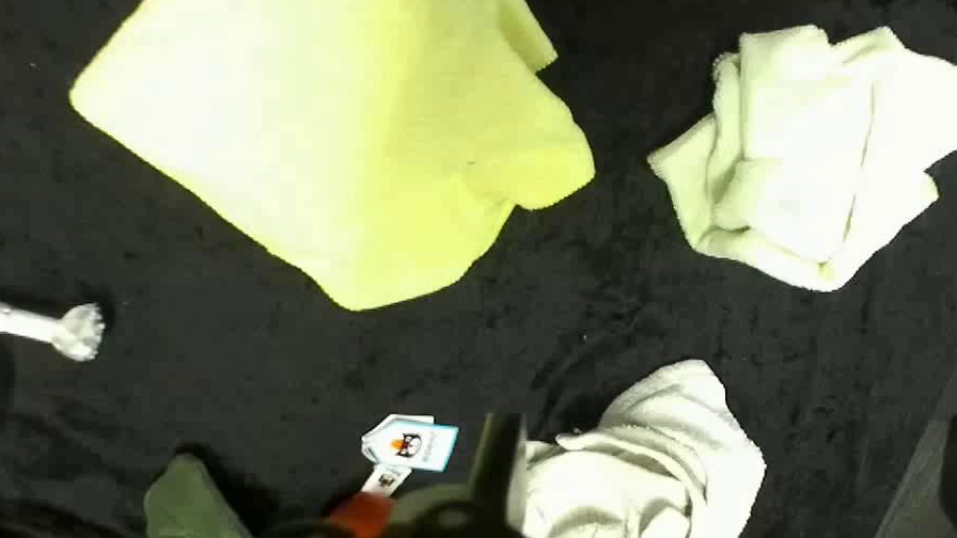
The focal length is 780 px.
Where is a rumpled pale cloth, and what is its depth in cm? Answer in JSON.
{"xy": [821, 156], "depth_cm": 39.0}
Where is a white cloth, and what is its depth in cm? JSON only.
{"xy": [683, 456], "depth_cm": 46.3}
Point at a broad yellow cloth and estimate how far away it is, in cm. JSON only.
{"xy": [330, 125], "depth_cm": 34.4}
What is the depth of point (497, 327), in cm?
45.2
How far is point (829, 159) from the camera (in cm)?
39.2
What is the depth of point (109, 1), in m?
0.34
